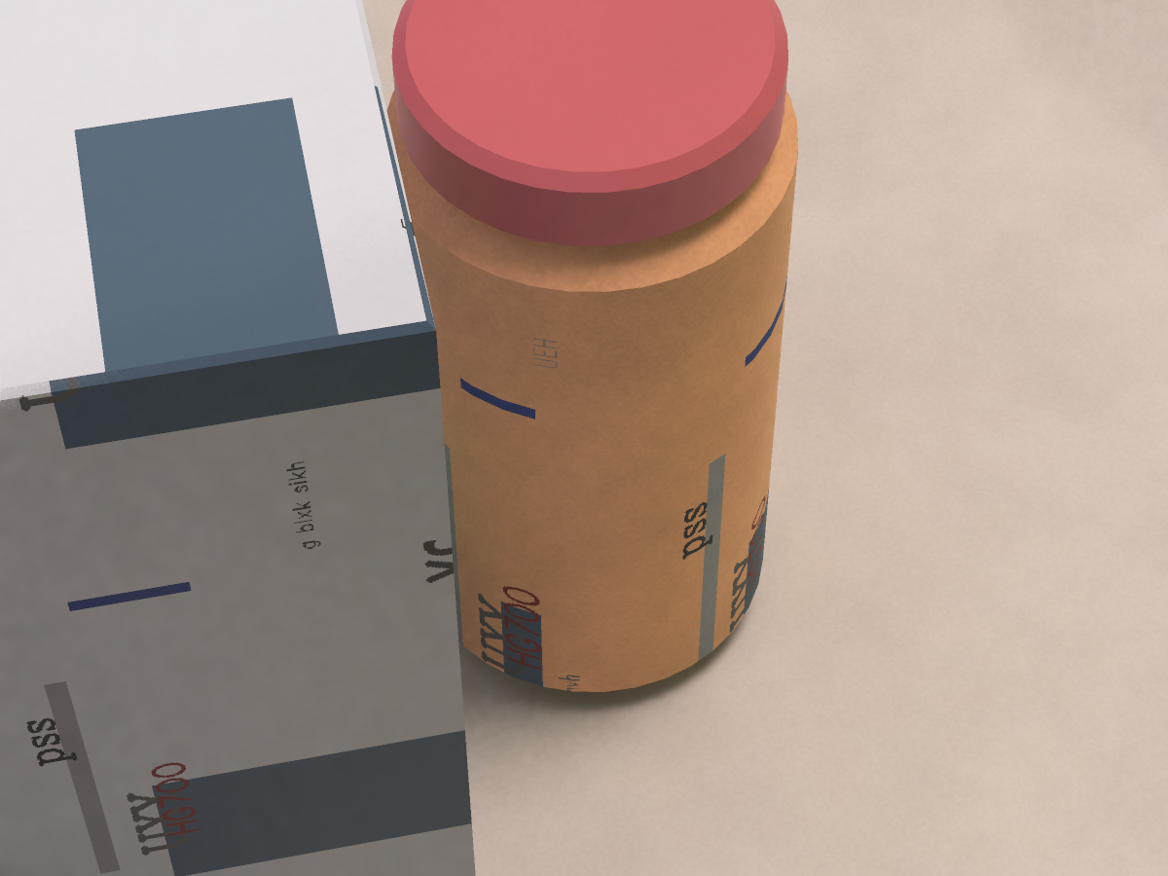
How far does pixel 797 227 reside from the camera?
1.783 feet

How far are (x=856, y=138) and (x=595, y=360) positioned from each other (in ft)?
0.575

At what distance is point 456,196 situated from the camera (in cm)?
38.5

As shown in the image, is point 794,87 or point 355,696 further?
point 794,87

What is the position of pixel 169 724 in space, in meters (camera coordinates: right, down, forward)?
(-0.048, 0.033, 0.316)

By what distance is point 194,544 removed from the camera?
0.289 m

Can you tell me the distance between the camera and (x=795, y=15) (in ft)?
1.902

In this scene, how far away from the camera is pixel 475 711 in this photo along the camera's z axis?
476mm

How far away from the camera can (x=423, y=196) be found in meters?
0.394

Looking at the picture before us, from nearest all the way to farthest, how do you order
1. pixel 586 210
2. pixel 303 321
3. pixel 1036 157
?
pixel 303 321
pixel 586 210
pixel 1036 157

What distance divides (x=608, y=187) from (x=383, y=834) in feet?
0.306

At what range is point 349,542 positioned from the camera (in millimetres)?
295

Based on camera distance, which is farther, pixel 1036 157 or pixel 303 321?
pixel 1036 157

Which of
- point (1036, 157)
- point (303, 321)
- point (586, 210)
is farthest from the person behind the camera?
point (1036, 157)

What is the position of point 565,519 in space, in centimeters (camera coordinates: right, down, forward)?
(-0.3, 1.3, 43.1)

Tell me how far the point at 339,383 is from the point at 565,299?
0.386ft

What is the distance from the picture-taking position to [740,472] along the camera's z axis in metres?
0.440

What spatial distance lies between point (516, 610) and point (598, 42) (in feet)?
0.358

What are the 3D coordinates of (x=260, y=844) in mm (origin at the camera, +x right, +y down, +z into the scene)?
(-40, 51, 341)

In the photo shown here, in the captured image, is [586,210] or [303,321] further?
[586,210]

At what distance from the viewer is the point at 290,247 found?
275mm

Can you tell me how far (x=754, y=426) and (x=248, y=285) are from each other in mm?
174

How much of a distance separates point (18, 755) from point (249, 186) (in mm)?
77
